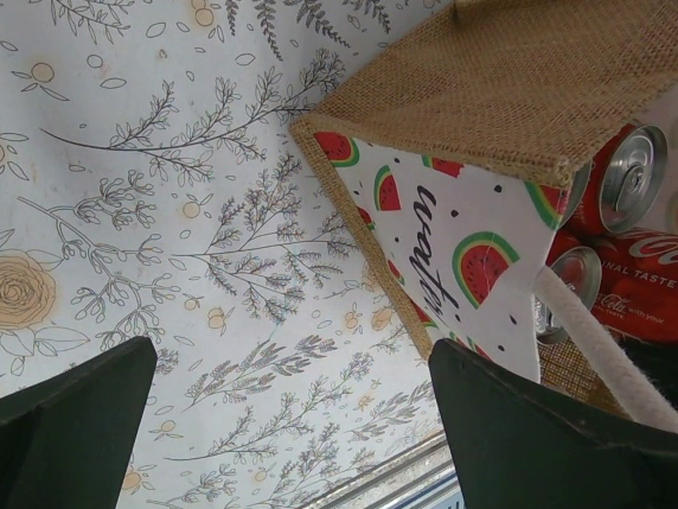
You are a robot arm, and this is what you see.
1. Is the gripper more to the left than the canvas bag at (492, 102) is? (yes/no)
Yes
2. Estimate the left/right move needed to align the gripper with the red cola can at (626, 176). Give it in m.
0.164 m to the right, roughly.
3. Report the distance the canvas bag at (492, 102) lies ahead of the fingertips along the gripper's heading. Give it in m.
0.105 m from the fingertips.
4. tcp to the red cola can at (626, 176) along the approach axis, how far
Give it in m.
0.102 m more.
